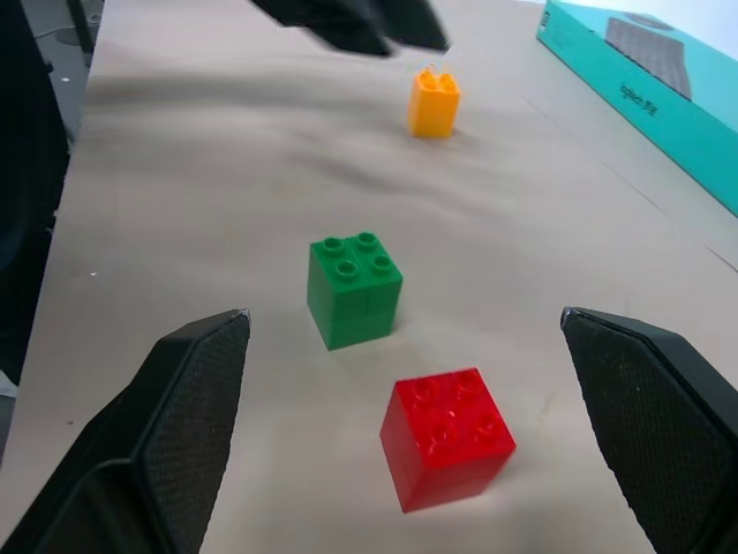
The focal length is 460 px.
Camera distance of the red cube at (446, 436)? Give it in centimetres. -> 13.4 centimetres
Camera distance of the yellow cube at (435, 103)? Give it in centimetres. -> 32.5 centimetres
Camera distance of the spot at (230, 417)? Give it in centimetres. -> 8.6 centimetres
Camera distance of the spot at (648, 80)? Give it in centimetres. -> 38.7 centimetres
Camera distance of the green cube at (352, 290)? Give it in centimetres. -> 17.7 centimetres
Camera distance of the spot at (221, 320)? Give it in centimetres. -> 8.7 centimetres
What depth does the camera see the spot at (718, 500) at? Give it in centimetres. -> 6.1 centimetres
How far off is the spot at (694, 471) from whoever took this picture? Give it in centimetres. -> 6.3 centimetres
